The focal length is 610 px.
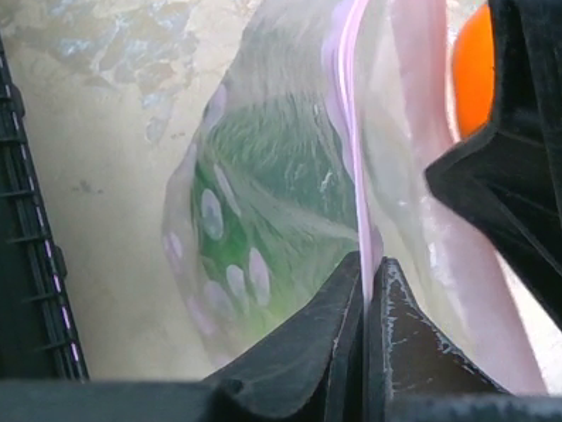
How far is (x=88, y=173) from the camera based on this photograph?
1.525 feet

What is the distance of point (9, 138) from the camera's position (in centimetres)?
35.1

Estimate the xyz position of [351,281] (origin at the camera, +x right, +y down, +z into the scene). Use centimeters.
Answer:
(1.4, 1.4, 12.2)

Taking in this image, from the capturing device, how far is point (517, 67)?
0.339 ft

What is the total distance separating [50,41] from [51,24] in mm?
14

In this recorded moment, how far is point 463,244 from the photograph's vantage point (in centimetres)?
19.0

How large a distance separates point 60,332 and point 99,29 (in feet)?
0.82

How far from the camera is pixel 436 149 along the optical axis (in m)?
0.19

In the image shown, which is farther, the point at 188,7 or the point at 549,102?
the point at 188,7

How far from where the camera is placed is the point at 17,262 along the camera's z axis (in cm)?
33.4

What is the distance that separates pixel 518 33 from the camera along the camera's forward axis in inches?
3.70

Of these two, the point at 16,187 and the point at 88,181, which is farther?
the point at 88,181

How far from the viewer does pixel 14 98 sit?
36.5 cm

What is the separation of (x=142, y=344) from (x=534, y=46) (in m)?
0.39

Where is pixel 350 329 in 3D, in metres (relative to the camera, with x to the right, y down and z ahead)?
(0.011, 0.019, 0.098)

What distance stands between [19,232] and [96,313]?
0.12 m

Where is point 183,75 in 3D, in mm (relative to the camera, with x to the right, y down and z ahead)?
(-72, -103, 479)

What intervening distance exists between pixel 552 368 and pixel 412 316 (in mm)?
391

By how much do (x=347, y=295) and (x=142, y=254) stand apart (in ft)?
1.17

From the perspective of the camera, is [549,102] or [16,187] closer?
[549,102]

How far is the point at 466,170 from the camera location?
0.17 metres

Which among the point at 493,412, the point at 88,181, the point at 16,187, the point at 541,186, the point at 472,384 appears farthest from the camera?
the point at 88,181

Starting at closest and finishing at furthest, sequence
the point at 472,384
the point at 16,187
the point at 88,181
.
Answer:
the point at 472,384 → the point at 16,187 → the point at 88,181
